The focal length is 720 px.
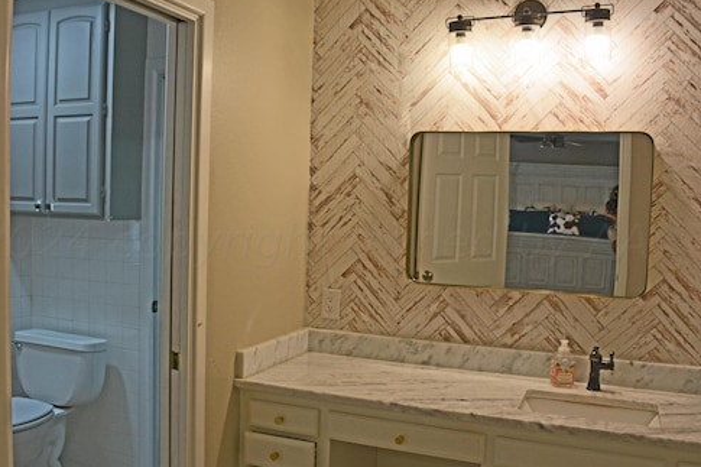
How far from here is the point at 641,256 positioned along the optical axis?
269cm

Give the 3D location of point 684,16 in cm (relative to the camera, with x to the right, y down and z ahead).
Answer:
(117, -76, 263)

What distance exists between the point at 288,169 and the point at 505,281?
967 mm

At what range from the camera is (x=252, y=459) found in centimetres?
258

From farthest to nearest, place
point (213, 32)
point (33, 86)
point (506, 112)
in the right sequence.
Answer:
1. point (33, 86)
2. point (506, 112)
3. point (213, 32)

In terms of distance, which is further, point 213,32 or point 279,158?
point 279,158

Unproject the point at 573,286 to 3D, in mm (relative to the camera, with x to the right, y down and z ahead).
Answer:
(836, 202, 2769)

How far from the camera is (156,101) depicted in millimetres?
3291

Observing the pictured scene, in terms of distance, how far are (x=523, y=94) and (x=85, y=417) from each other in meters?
2.65

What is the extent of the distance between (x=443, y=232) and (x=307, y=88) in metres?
0.83

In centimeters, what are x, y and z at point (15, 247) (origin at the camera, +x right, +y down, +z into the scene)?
(-179, 8, 376)

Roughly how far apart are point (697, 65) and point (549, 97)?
0.50m

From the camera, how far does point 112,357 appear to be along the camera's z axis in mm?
3543

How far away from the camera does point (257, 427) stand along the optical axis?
8.48 ft

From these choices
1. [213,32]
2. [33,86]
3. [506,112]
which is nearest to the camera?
[213,32]

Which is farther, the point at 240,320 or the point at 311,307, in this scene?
the point at 311,307

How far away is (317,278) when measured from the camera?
3.11m

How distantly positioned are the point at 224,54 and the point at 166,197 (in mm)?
531

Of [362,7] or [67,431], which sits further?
[67,431]

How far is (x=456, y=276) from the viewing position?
9.59 ft

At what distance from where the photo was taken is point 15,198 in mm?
3466

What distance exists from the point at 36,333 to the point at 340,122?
193cm

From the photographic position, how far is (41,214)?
11.3 ft
